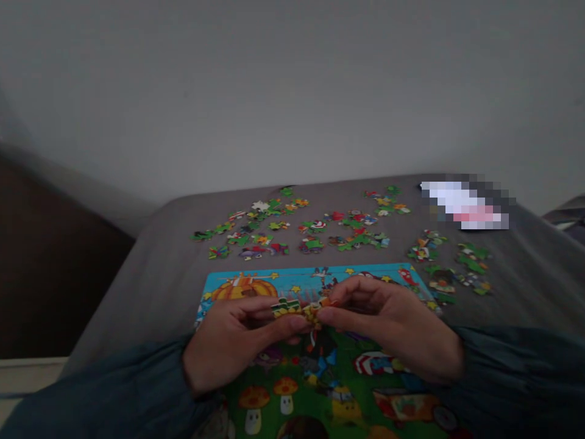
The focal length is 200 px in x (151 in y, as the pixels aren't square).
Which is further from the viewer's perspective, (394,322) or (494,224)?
(494,224)

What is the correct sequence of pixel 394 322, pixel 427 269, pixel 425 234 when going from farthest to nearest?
pixel 425 234, pixel 427 269, pixel 394 322

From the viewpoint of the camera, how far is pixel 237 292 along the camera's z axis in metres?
0.264

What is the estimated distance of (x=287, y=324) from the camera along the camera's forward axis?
174mm

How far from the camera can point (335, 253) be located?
313 mm

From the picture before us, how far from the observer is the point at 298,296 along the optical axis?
25.9 centimetres

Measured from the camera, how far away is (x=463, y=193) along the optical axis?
1.225ft

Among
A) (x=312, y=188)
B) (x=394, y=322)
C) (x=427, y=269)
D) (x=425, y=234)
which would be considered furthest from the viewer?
(x=312, y=188)

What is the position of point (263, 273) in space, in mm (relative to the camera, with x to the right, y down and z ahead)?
(-44, 106, 289)

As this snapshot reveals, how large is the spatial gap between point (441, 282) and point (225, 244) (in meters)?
0.324

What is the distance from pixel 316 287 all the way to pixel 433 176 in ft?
1.443

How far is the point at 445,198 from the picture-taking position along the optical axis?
387mm

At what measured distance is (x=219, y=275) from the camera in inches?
11.22

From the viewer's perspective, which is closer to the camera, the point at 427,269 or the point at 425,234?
the point at 427,269

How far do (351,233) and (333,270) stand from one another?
0.095 meters

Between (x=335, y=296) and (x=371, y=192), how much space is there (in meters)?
0.316

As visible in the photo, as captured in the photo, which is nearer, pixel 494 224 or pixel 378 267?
pixel 378 267

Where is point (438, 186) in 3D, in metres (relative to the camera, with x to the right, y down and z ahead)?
(0.285, -0.086, 0.403)

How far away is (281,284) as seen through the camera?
0.274m

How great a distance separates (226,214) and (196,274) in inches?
6.21

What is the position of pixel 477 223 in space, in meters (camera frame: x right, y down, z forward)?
(0.310, 0.008, 0.349)

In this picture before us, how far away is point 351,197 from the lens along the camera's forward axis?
1.356 feet

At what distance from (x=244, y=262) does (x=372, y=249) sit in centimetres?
20.3
